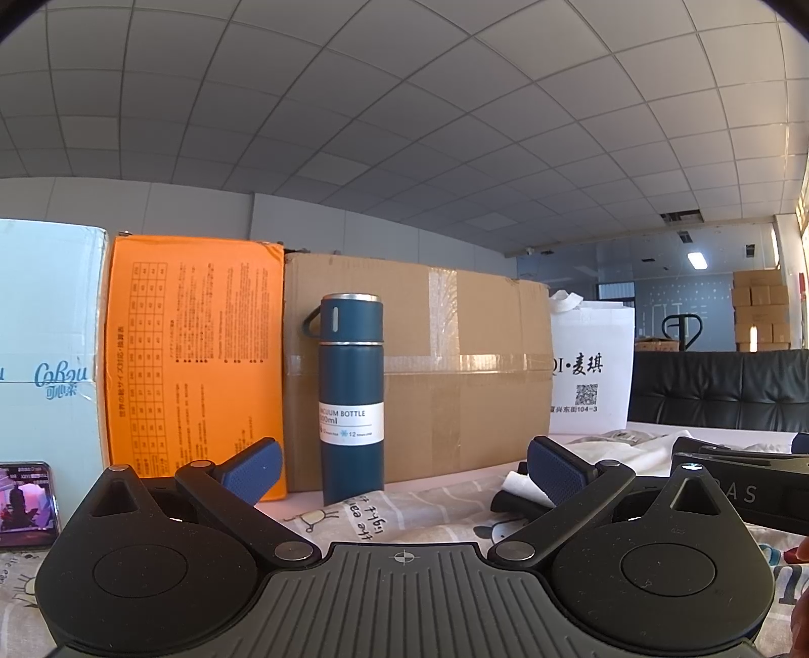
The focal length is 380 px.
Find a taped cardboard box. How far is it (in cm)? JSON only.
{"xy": [455, 375], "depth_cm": 50.0}
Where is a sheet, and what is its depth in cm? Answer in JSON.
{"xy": [430, 511], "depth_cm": 33.9}
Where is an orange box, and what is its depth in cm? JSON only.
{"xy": [195, 355], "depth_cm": 34.5}
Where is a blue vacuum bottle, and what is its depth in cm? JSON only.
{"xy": [352, 400], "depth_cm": 35.3}
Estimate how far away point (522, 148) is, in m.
2.801
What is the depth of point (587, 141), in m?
2.537
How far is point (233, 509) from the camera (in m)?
0.076
